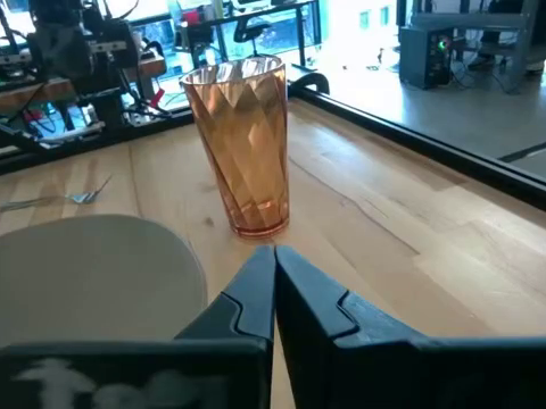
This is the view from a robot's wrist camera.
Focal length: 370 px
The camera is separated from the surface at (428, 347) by thirty-eight millimetres.
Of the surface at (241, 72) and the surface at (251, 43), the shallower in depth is the surface at (241, 72).
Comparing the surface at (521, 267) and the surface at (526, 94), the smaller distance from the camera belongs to the surface at (521, 267).
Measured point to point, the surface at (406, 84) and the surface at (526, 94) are nine hundred seventy-seven millimetres apart.
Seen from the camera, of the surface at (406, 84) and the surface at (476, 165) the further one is the surface at (406, 84).
